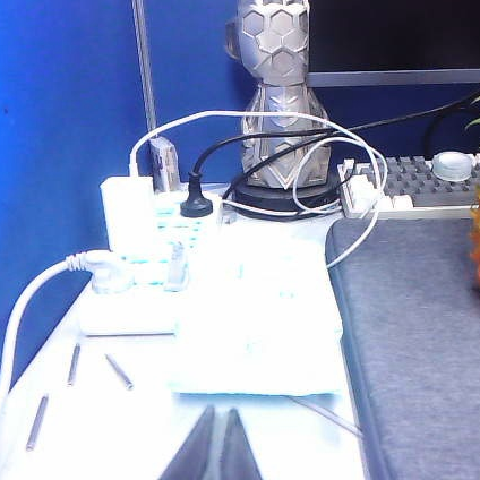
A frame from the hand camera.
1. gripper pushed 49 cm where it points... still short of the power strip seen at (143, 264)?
no
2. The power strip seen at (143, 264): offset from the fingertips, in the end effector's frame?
Shift 11.1 cm to the left, 19.2 cm down and 32.1 cm forward.
